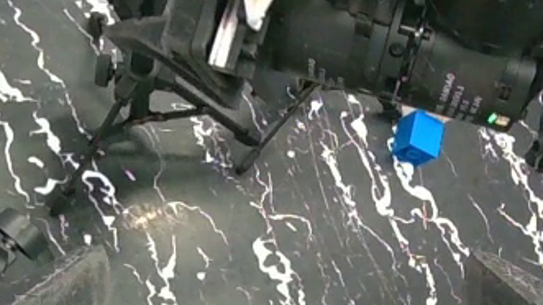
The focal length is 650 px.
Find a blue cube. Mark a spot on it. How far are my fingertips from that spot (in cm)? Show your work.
Where the fingertips would meet: pixel (284, 265), depth ≈ 14.9 cm
Blue cube: pixel (420, 132), depth ≈ 59.7 cm
Forward = object depth − fingertip depth = 59.7 − 14.9 = 44.8 cm
Right of the fingertips ≈ 12.0 cm
Down from the fingertips ≈ -6.9 cm
Straight-line distance = √(forward² + right² + down²) = √(44.8² + 12.0² + (-6.9)²) = 46.9 cm
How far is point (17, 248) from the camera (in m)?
0.319
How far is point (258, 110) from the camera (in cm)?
56.3
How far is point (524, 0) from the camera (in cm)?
20.1
